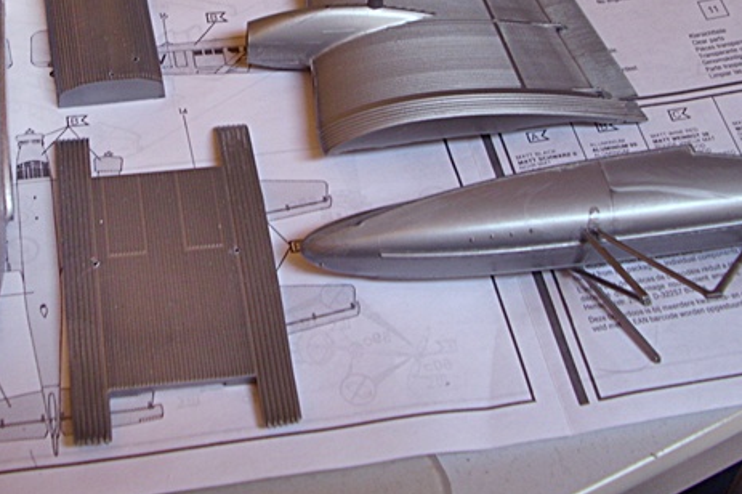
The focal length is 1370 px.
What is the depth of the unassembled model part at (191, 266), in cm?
30.2
